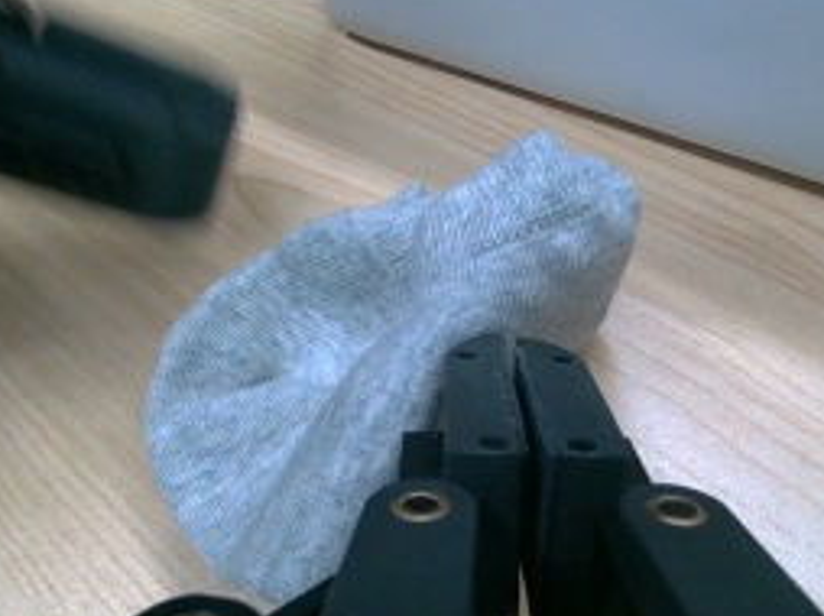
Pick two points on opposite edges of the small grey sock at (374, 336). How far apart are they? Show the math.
Physical span ≈ 7.5 cm
Edges: (178, 517), (570, 156)
Apparent span = √((570 − 178)² + (517 − 156)²) = 533 px
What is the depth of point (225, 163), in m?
0.138
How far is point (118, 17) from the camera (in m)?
0.261
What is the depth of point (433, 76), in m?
0.210
